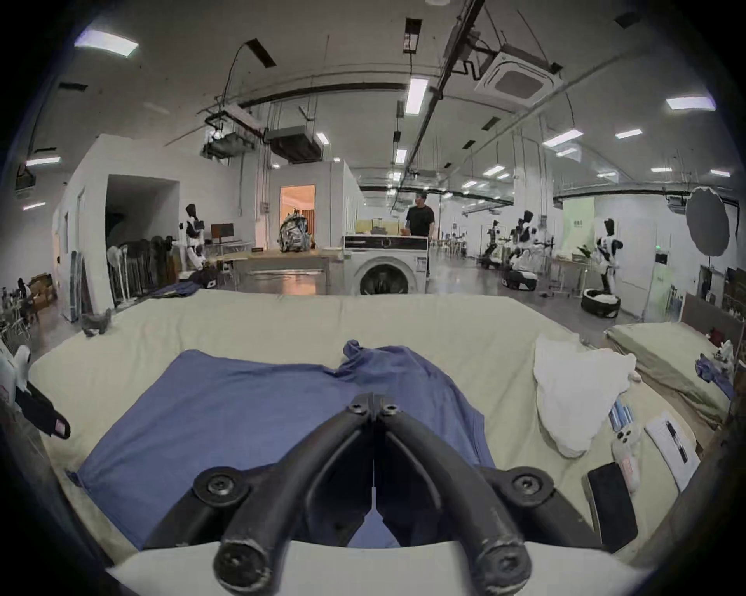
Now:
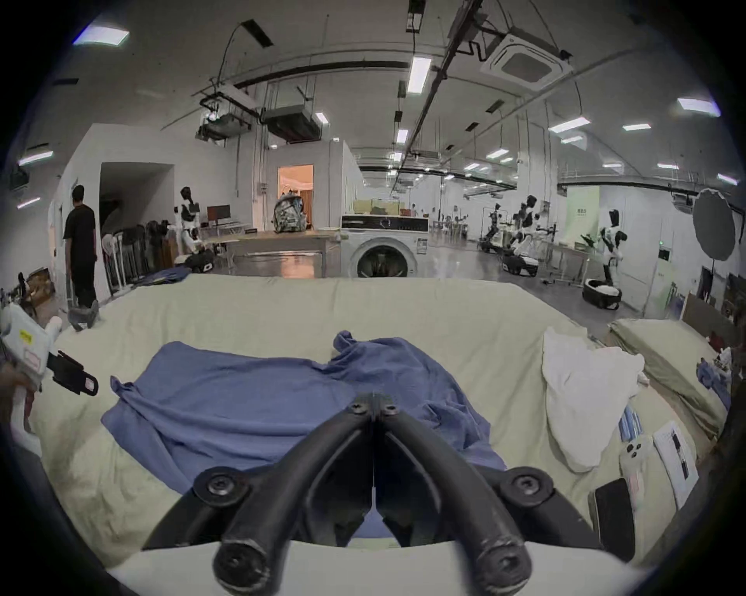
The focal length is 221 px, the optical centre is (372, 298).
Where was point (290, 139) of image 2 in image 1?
[292, 159]
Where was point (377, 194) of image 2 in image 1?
[377, 213]
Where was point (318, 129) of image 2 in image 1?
[320, 150]
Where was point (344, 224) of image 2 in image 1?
[347, 244]
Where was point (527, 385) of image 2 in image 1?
[519, 384]
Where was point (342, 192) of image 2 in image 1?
[343, 212]
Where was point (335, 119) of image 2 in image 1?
[336, 139]
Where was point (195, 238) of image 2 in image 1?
[199, 254]
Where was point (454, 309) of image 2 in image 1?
[452, 322]
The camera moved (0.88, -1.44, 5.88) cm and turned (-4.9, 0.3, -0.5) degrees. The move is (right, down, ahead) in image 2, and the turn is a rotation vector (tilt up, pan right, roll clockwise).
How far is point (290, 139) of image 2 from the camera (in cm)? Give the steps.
In image 1: (292, 159)
Lens distortion: too large to triangulate
Depth by eye ≈ 485.8 cm
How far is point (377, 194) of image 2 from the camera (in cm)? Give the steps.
In image 1: (377, 213)
Lens distortion: too large to triangulate
Depth by eye ≈ 758.4 cm
